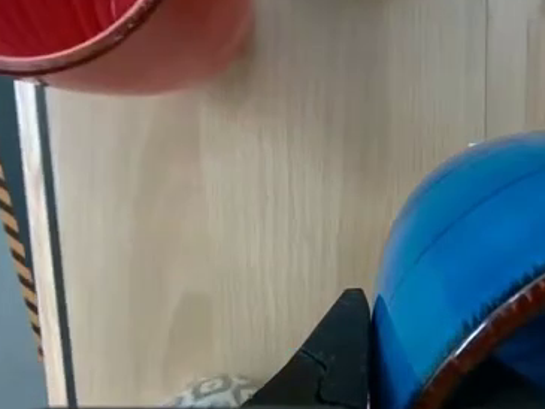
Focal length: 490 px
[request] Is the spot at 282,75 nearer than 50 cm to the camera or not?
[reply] yes
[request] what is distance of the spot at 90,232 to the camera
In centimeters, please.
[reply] around 24.2 cm
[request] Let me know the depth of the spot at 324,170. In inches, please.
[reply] around 8.5 in
